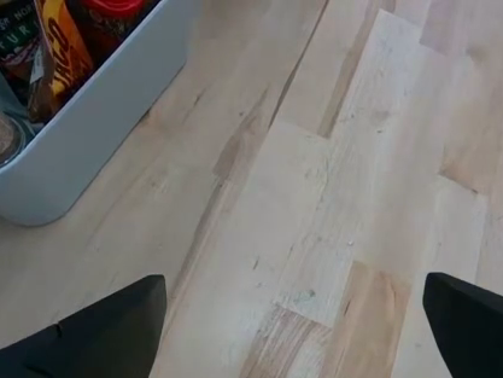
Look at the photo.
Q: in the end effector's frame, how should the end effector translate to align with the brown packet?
10.4 centimetres left, 6.1 centimetres up

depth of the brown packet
Around 18.3 centimetres

